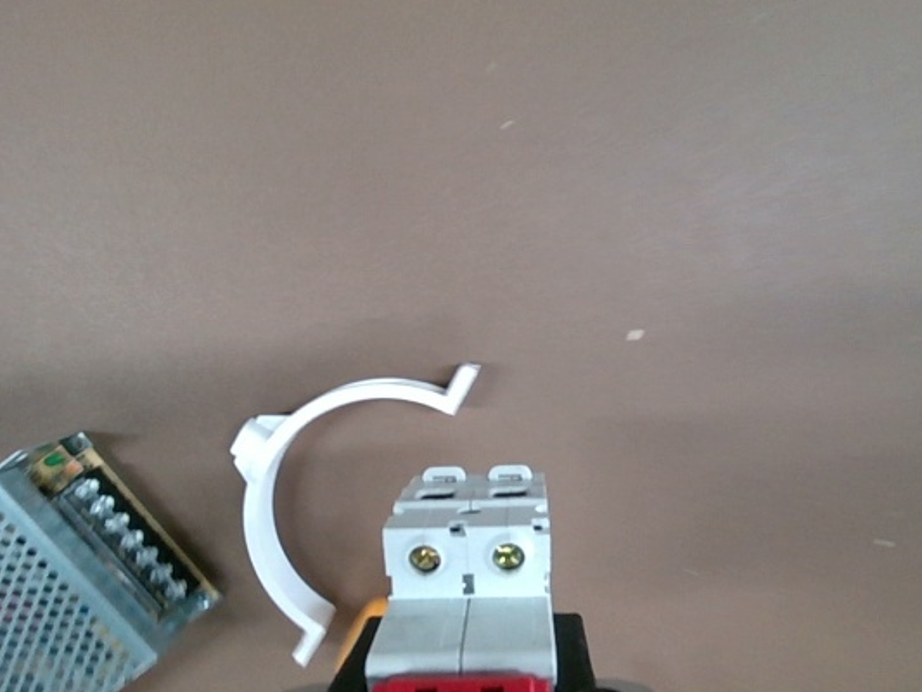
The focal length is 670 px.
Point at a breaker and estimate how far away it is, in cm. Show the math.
Pixel: (461, 663)
Edges: (374, 641), (554, 641)
Size in the image = 554 - 374 = 180 px
Real size ≈ 3.5 cm
Distance = focal length * real size / size in the image = 670 * 3.5 / 180 = 13.0 cm
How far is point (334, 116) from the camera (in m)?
0.276
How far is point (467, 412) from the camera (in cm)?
29.9
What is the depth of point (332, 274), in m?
0.286
